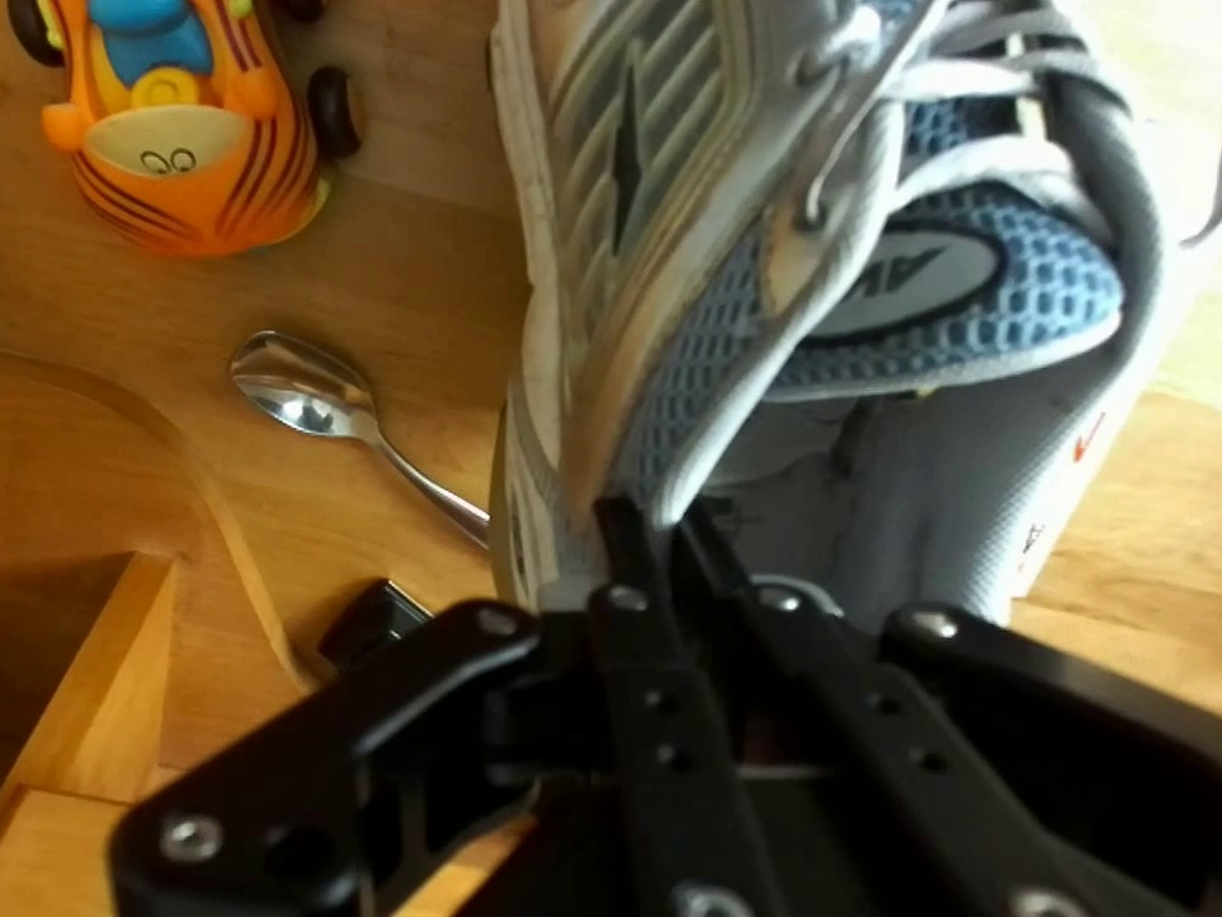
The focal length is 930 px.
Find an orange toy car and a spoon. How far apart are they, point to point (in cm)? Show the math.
Orange toy car: at (194, 142), depth ≈ 28.0 cm
Spoon: at (295, 380), depth ≈ 36.7 cm
Difference across the image ≈ 6.5 cm
Depth difference = 36.7 - 28.0 = 8.7 cm
Total distance = √(difference across the image² + depth difference²) = √(6.5² + 8.7²) = 10.9 cm
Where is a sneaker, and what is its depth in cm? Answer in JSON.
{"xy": [782, 135], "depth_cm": 14.7}
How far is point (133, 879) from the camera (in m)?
0.078
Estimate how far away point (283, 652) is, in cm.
45.3
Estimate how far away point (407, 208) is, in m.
0.349
